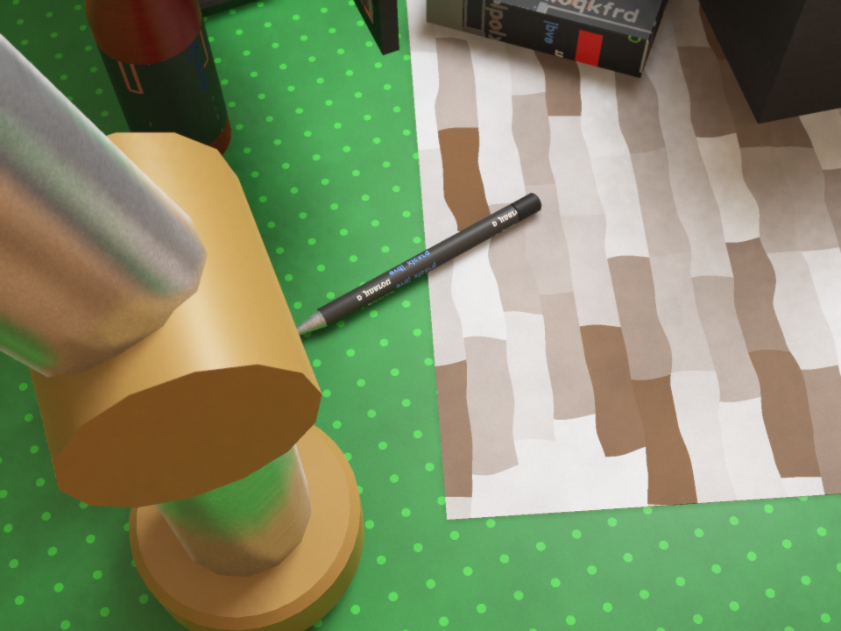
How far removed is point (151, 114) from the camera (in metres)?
0.533

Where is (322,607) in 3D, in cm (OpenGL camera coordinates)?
(-4.0, -11.9, -44.6)

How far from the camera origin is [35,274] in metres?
0.230

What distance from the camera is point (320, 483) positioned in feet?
1.483

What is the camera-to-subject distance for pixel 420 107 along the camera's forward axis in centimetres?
59.3

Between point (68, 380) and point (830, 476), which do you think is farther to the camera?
point (830, 476)

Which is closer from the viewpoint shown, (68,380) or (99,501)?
(68,380)

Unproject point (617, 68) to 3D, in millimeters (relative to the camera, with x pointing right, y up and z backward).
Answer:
(108, 135, -600)

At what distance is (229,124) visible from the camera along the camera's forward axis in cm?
58.1

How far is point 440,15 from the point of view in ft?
2.016

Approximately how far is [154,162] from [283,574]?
19.9 cm

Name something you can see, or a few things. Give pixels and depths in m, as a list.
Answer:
- pen (421,264): 0.533 m

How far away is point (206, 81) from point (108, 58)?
0.160ft

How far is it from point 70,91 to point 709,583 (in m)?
0.418

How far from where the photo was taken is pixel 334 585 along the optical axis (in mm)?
439

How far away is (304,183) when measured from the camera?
570mm

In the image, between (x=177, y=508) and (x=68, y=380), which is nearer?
(x=68, y=380)

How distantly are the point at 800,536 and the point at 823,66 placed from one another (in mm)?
238
